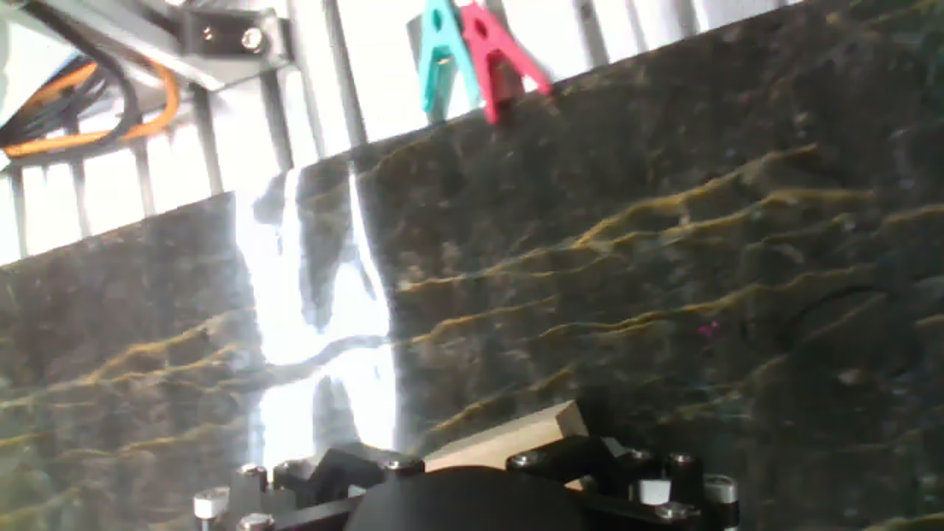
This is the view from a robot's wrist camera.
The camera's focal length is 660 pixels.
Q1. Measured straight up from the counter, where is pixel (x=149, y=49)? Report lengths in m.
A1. approx. 0.05 m

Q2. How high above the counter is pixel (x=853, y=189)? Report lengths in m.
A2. approx. 0.00 m

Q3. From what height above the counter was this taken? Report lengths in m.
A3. approx. 0.29 m

